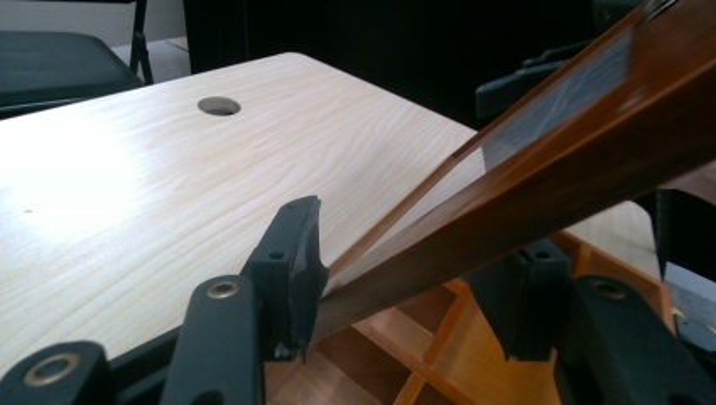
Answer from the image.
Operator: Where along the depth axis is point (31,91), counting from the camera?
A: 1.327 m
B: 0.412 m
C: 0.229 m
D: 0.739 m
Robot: D
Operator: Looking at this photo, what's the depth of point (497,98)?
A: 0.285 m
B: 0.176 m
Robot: A
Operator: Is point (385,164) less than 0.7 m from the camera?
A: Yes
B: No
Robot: A
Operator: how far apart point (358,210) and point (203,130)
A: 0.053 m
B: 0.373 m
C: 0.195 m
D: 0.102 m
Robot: C
